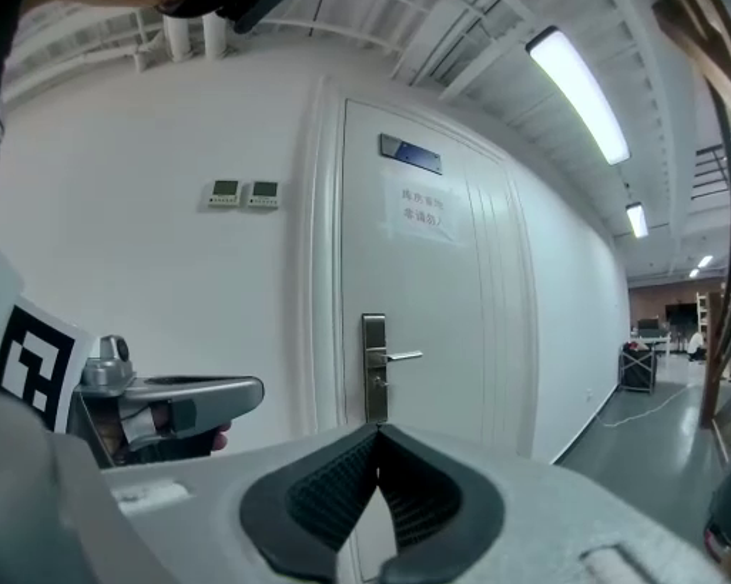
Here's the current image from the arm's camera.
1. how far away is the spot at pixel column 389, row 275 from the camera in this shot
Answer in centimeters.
64.9
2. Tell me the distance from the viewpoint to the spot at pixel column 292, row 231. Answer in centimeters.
56.2
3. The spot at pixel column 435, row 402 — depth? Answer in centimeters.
63.2
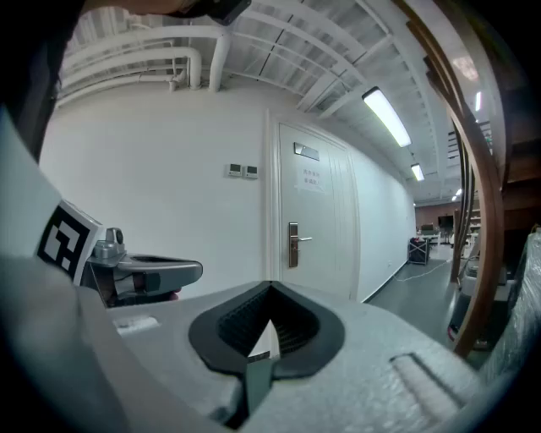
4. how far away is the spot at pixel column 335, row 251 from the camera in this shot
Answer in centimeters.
102.1
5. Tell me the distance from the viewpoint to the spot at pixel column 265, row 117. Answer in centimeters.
89.9
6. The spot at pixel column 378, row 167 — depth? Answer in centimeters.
152.0
